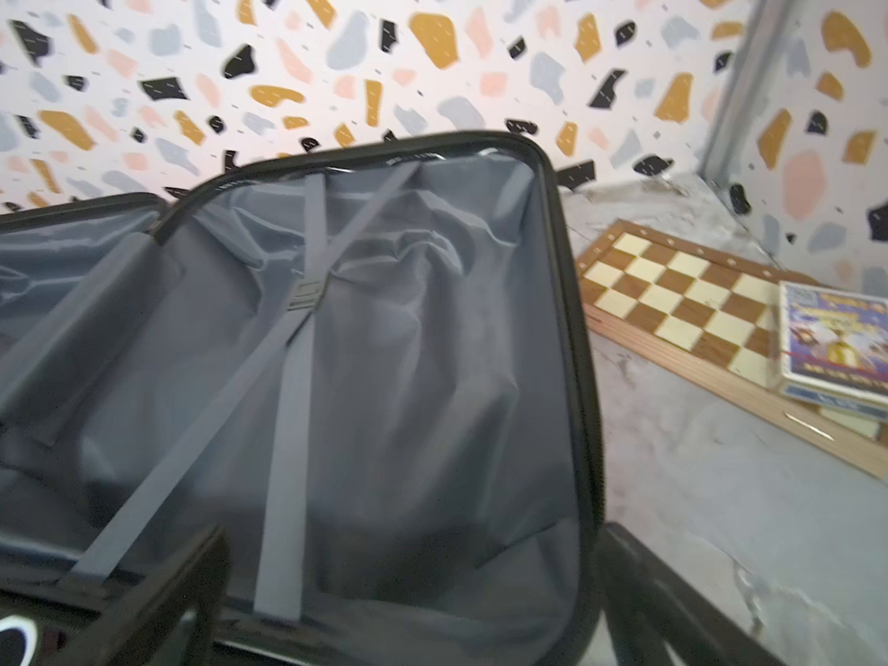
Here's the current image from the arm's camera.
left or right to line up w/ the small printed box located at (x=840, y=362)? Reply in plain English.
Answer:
The small printed box? right.
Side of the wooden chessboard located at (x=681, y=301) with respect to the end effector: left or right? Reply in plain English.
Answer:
For the wooden chessboard, it's right.
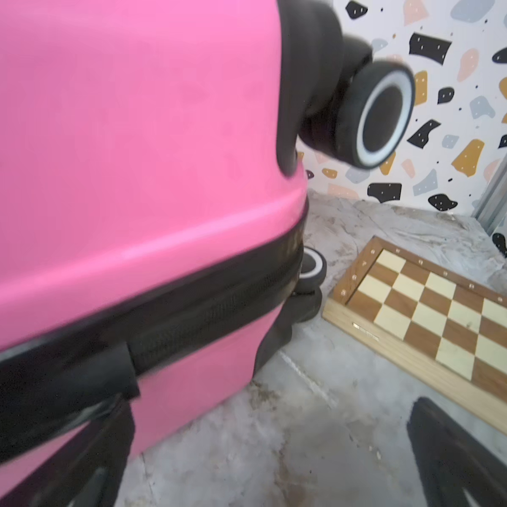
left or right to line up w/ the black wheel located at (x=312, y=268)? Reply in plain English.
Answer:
The black wheel located at (x=312, y=268)? right.
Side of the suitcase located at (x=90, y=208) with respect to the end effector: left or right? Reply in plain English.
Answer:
For the suitcase, it's left.
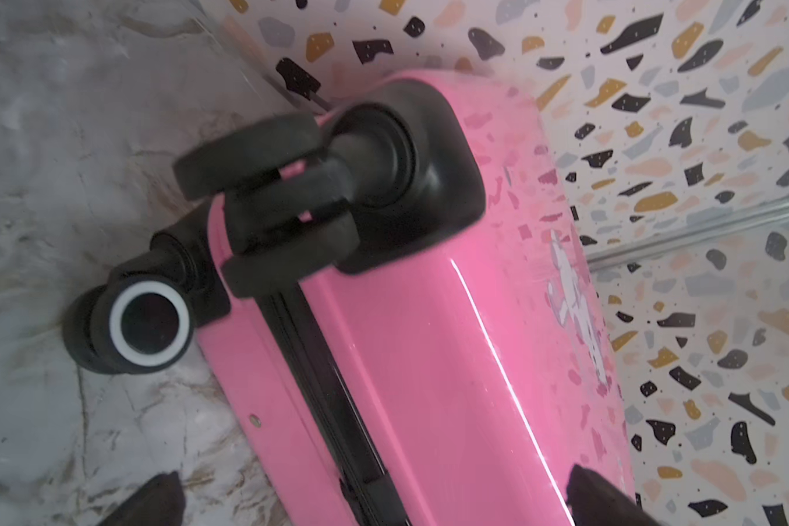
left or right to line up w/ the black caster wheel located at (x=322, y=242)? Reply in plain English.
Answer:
The black caster wheel located at (x=322, y=242)? left.
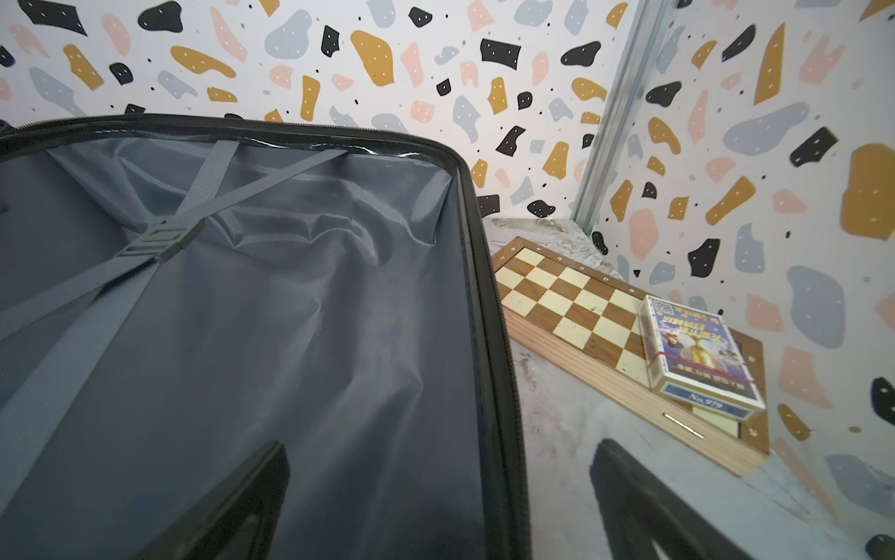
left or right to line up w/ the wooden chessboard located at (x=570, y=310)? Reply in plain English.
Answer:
The wooden chessboard? right.
